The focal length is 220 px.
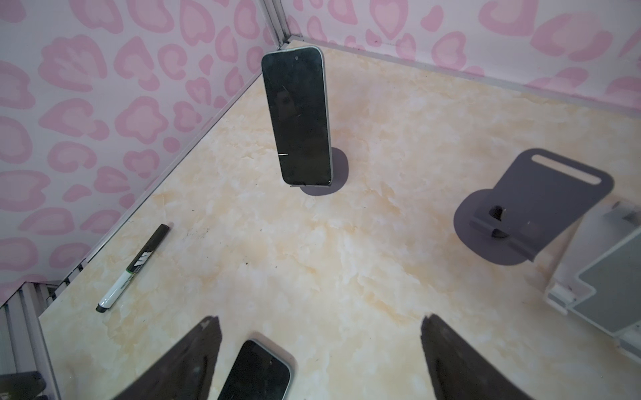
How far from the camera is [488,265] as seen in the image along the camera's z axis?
0.813 ft

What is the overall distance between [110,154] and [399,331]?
57.2 cm

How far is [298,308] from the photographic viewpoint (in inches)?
11.02

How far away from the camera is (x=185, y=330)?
30.4cm

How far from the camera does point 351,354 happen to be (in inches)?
9.69

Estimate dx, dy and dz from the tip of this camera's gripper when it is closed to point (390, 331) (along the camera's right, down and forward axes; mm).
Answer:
(78, 83, 151)

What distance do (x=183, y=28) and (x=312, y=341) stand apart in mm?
559

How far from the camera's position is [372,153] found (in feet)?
1.137

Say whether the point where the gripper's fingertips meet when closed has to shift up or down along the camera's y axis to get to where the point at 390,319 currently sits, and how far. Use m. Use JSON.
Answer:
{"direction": "down", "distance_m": 0.073}

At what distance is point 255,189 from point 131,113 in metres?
0.298

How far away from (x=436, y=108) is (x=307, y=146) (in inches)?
8.82

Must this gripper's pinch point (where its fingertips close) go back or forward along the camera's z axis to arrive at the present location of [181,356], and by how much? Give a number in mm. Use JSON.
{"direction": "back", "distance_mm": 24}

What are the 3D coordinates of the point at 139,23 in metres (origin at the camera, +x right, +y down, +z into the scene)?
(-0.309, -0.287, 0.387)

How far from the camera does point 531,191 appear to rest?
189mm

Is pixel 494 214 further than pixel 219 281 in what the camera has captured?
No

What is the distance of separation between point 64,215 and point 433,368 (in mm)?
621

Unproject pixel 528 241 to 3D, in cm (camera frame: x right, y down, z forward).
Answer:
(19.4, 3.5, 20.6)

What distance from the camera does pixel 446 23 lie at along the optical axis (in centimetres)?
35.3

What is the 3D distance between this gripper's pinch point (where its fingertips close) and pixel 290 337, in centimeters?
20.3

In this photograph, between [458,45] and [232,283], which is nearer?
[232,283]

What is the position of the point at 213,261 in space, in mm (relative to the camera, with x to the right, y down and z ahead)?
(-157, 85, 338)

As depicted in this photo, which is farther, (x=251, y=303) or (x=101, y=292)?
(x=101, y=292)

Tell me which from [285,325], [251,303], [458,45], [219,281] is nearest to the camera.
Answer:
[285,325]

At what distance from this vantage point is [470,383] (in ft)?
0.213

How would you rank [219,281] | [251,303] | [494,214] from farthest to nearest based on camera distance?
[219,281], [251,303], [494,214]

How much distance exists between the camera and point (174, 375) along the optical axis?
0.067m

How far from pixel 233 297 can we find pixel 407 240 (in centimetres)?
24.1
